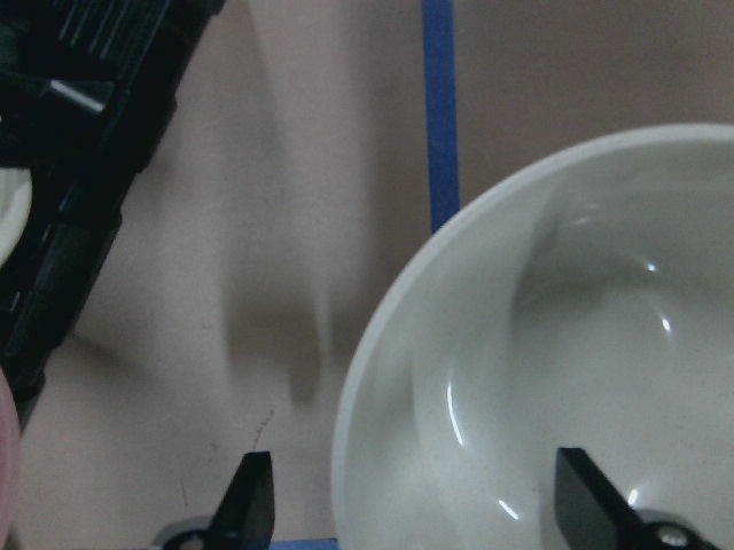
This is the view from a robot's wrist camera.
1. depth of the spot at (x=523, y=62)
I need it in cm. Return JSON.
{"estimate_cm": 17.2}
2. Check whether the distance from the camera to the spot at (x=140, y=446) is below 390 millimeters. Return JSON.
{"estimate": true}
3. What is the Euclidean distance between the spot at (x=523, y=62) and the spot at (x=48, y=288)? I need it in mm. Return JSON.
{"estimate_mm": 164}
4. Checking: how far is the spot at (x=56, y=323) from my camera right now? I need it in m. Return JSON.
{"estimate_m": 0.169}
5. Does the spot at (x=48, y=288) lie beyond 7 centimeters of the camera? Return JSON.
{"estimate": true}
